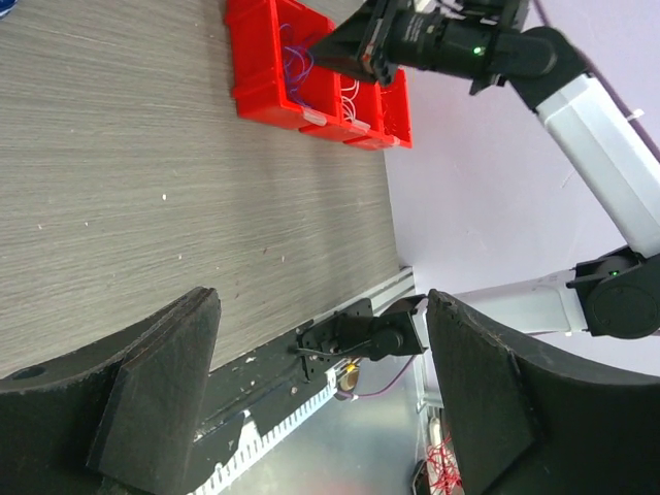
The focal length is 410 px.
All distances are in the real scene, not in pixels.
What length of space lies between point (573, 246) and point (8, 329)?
792mm

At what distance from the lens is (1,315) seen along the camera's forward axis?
0.942 feet

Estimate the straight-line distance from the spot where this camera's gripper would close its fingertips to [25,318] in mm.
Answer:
272

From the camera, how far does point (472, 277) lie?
82.3 centimetres

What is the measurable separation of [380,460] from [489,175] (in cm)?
56.1

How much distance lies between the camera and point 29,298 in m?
0.302

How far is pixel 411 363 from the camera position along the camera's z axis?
0.852 metres

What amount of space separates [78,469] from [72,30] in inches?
15.50

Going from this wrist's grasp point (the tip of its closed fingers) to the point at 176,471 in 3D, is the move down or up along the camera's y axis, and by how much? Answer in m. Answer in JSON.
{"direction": "down", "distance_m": 0.041}

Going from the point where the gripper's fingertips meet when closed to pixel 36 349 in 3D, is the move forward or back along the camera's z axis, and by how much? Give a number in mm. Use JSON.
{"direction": "forward", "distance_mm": 154}

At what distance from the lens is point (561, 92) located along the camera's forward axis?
0.371m

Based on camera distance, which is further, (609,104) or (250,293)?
(250,293)

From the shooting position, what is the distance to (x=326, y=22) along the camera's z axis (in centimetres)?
54.2

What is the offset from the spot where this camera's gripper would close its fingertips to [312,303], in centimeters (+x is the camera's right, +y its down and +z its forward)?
(-2.3, 6.0, 44.0)

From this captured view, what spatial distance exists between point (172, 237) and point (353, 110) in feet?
1.215

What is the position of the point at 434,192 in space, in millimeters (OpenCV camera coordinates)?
(212, -117, 828)

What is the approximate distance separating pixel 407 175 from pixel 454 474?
28.49 inches

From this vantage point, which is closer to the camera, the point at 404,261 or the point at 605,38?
the point at 605,38

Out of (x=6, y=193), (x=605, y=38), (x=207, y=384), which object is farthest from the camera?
(x=605, y=38)

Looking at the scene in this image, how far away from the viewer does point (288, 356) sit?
0.538m

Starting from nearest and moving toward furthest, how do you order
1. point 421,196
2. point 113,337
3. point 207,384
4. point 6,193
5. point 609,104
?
point 113,337, point 6,193, point 609,104, point 207,384, point 421,196

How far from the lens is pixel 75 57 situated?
1.113 ft

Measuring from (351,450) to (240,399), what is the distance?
10.51 inches

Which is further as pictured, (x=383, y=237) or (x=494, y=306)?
(x=383, y=237)

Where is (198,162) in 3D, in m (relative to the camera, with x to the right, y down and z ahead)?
(-0.144, -0.095, 0.438)

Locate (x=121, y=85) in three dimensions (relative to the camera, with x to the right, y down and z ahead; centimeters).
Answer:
(-19.4, -15.2, 37.1)

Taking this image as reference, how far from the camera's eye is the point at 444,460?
0.933 metres
